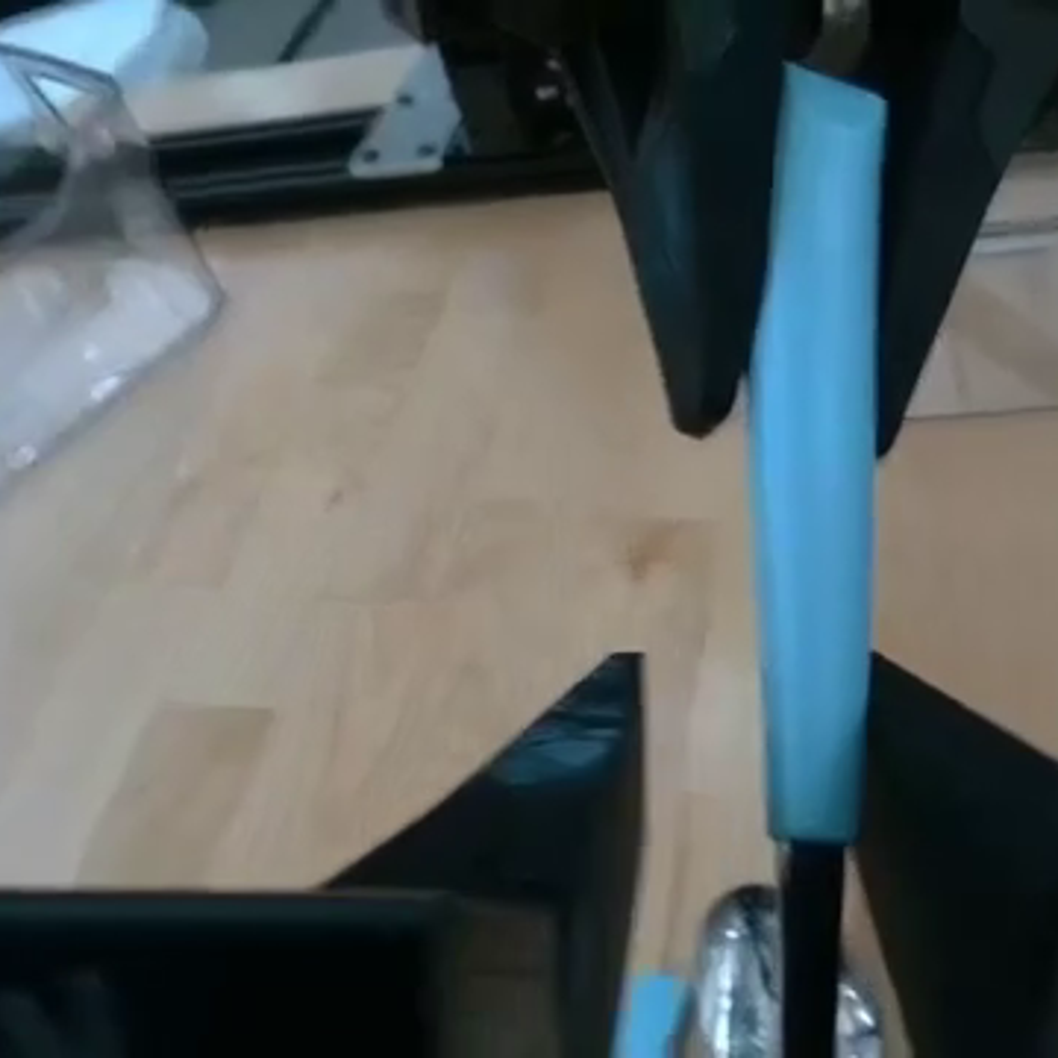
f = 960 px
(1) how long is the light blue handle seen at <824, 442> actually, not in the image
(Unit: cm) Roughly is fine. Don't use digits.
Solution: eight centimetres
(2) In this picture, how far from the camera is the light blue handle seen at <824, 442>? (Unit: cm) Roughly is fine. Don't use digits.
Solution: ten centimetres
